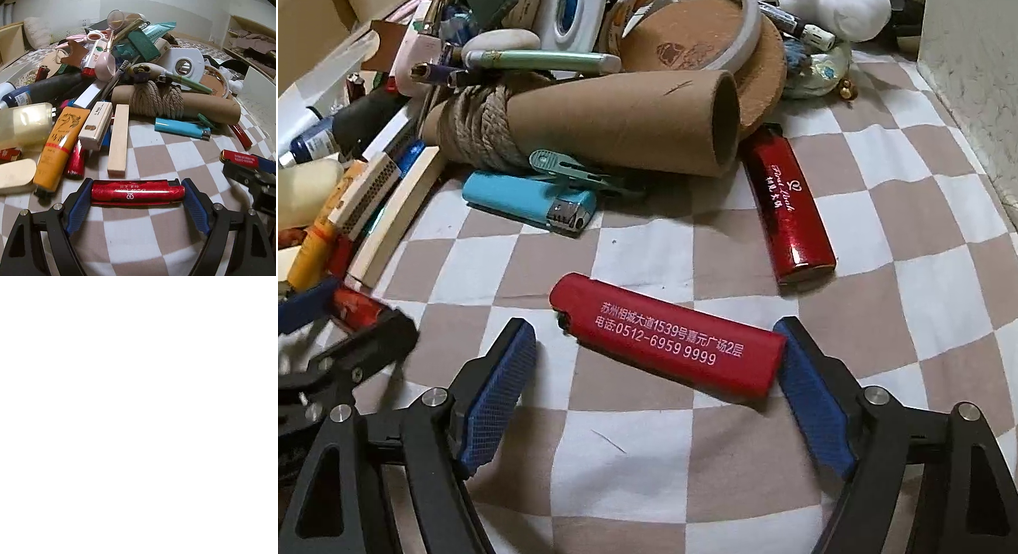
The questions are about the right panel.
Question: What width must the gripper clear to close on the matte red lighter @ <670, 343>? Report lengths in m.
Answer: That'd be about 0.022 m.

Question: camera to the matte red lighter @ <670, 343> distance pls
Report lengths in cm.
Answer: That's 9.9 cm.

